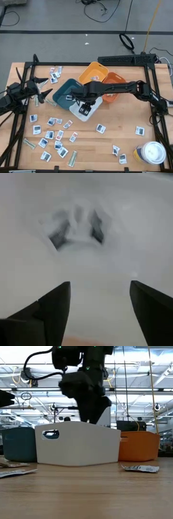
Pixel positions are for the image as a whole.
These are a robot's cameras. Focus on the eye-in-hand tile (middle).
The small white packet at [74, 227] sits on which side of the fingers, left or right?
Left.
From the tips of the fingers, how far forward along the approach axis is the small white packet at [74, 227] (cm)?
~8 cm.
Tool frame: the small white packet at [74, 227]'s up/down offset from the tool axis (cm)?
3 cm up.
